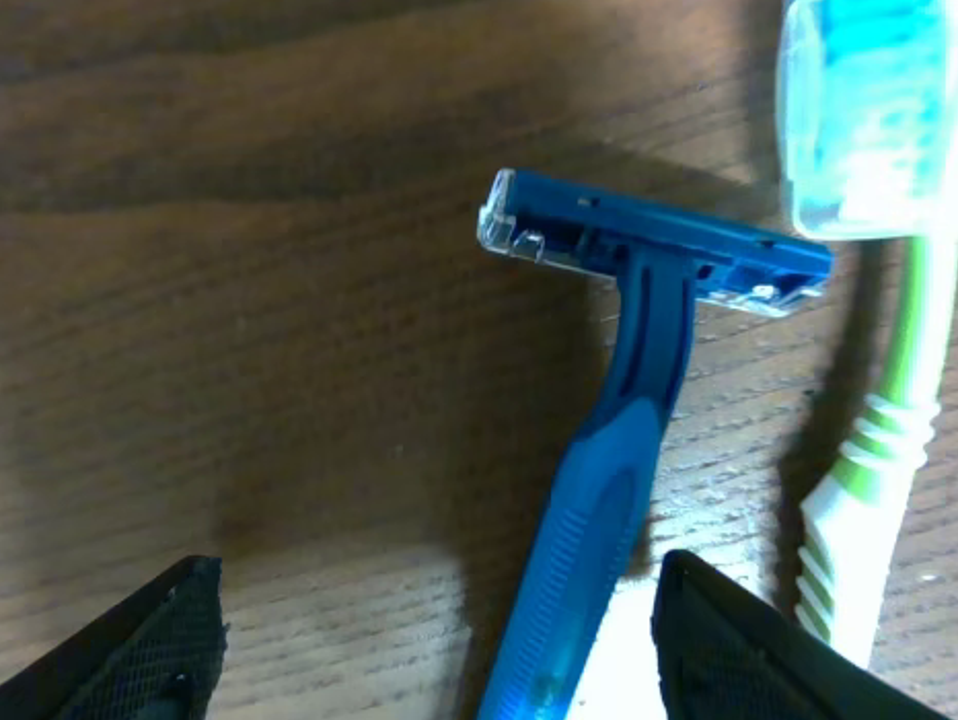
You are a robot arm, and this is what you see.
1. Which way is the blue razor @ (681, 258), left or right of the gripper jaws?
right
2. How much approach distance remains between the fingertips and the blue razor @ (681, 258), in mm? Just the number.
6
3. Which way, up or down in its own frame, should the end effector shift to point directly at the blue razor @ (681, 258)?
up
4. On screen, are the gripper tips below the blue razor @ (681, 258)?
yes
